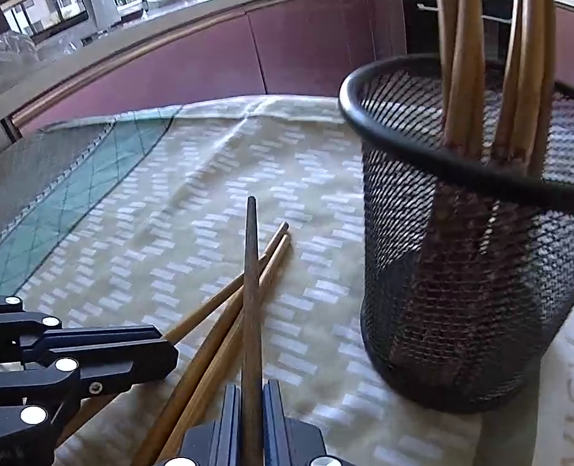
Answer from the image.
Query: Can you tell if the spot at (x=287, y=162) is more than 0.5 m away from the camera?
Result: no
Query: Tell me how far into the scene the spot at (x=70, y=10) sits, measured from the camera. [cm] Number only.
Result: 66
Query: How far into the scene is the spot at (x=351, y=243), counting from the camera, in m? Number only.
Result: 0.19
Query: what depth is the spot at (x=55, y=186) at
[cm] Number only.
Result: 31
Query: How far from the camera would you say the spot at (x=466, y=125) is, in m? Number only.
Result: 0.11
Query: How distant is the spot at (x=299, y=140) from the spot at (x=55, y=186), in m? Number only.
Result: 0.22
